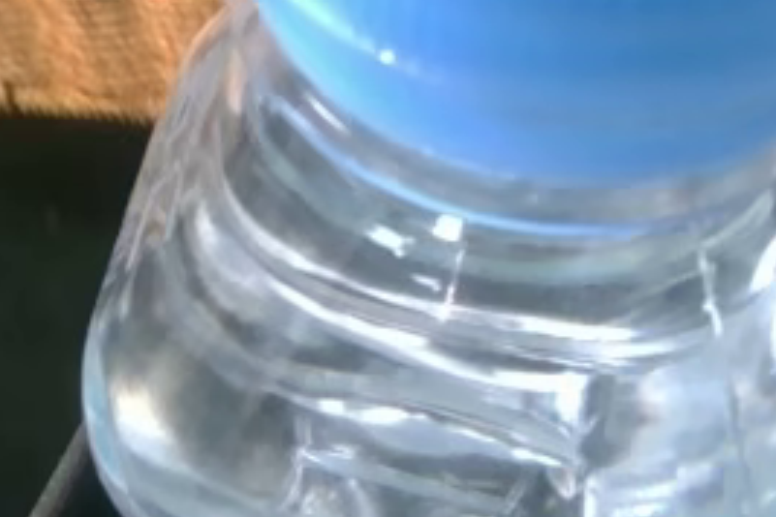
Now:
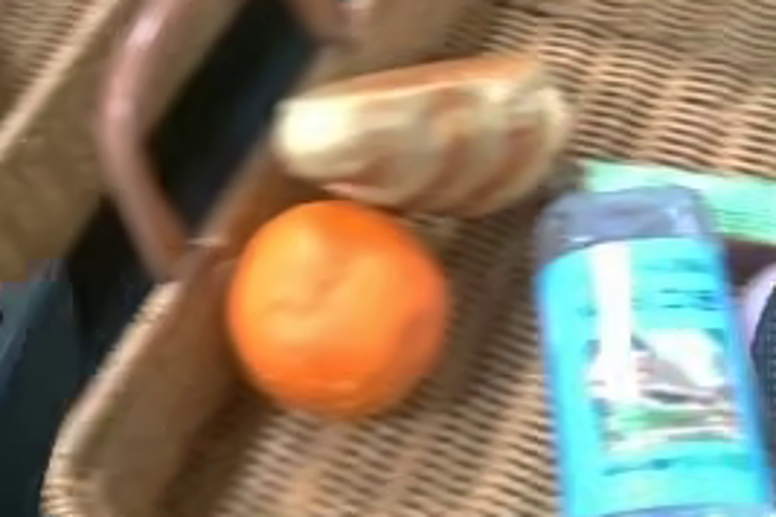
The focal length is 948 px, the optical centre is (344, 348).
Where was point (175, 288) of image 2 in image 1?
out of view
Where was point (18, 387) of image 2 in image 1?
on the gripper
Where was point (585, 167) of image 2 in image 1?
out of view
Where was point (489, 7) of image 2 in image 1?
out of view
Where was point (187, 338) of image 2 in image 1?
out of view
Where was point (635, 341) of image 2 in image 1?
out of view
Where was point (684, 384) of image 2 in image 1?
out of view
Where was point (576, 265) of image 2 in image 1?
out of view
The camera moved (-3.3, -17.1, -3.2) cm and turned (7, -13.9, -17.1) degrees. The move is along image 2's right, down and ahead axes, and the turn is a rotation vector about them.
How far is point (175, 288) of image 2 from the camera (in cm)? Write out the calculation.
Match in image 1: out of view, so can't triangulate
Depth: about 30.3 cm
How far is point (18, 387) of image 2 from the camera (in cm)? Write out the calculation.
Match in image 1: it moves with the camera, so can't triangulate
Depth: about 10.7 cm
